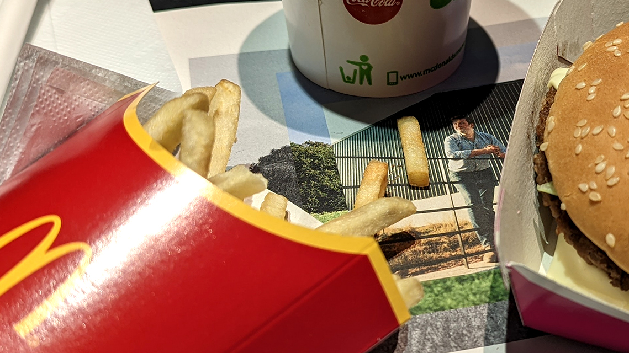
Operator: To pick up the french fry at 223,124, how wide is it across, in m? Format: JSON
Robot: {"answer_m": 0.007}
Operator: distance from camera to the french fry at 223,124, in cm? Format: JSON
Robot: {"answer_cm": 20.5}
